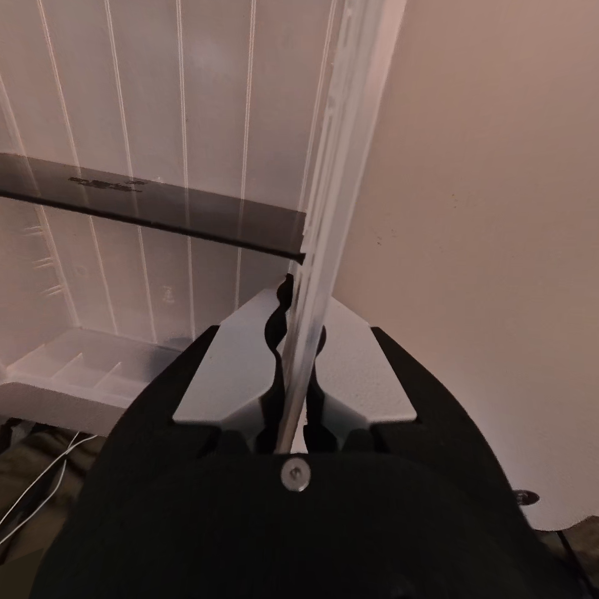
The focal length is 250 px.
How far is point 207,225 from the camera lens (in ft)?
0.347

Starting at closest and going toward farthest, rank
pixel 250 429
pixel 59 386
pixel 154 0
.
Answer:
pixel 250 429 < pixel 154 0 < pixel 59 386

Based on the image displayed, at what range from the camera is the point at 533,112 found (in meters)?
0.116

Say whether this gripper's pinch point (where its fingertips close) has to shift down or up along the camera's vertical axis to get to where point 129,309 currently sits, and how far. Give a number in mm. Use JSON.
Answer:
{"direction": "down", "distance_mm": 20}

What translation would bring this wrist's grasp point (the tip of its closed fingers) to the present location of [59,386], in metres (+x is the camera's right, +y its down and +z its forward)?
(-0.181, 0.078, 0.037)

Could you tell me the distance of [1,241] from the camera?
0.505ft

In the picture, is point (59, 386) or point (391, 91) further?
point (59, 386)

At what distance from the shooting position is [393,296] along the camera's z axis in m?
0.174

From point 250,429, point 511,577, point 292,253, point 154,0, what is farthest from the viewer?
point 154,0

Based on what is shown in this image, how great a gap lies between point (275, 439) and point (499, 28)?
0.658ft

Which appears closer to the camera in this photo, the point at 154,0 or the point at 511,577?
the point at 511,577

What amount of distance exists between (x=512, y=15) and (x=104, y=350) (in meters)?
0.299

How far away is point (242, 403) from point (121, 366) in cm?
17.5

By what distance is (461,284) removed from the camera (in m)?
0.163

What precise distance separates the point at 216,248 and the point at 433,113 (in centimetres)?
14.3

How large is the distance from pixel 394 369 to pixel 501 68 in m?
0.140

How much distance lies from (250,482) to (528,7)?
190 millimetres

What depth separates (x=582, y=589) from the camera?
1267mm

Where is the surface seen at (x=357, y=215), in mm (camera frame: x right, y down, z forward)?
(35, -50, 151)

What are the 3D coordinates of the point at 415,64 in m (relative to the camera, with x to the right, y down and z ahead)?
(0.053, -0.106, 0.114)

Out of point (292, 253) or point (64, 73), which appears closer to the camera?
point (292, 253)

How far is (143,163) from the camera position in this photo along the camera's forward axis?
15.5cm

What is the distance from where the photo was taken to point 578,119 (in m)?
0.115

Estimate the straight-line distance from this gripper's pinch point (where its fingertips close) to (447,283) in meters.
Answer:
0.099

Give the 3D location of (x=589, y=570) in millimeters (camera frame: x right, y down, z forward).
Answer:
(1907, 1784, 1655)

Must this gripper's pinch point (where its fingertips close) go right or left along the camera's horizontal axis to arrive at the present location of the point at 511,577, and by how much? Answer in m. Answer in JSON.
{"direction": "right", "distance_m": 0.034}

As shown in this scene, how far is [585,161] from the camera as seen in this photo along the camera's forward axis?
0.400 feet
